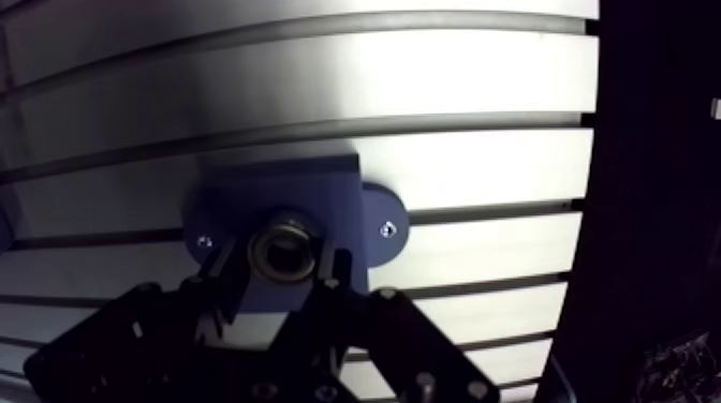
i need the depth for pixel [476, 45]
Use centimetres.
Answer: 17.5 centimetres.
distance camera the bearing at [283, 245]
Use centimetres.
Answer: 18.0 centimetres.
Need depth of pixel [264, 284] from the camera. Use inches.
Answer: 7.8 inches.
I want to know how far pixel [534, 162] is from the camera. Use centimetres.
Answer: 20.0 centimetres.
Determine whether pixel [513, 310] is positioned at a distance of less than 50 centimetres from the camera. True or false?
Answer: True.
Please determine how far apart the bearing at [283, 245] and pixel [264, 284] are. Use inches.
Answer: 1.2 inches.
